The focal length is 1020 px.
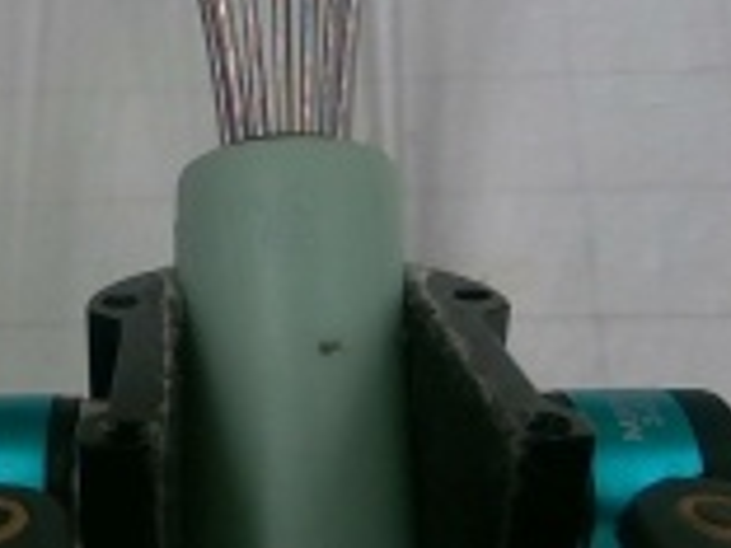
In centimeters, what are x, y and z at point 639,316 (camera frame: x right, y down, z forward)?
(3.7, 0.6, 15.2)

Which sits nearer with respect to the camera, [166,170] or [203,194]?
[203,194]

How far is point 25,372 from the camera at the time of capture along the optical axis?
0.474ft

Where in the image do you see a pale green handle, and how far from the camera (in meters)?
[292,456], 0.083 meters

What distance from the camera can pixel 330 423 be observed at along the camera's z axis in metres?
0.084

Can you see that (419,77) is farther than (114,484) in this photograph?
Yes

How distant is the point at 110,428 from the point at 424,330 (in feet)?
0.102

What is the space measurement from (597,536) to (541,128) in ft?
0.310

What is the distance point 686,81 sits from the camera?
0.165m

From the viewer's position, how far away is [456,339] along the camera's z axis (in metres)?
0.084

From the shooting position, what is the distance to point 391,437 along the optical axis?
3.44 inches

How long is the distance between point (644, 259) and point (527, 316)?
1.9cm

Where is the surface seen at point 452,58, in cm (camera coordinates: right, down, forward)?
(1.3, -3.4, 16.5)

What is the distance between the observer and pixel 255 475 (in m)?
0.083

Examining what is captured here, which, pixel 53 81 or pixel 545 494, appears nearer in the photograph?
pixel 545 494

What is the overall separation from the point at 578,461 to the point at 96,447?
0.106ft

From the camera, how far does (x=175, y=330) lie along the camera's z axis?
86 mm

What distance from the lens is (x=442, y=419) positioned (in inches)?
3.28
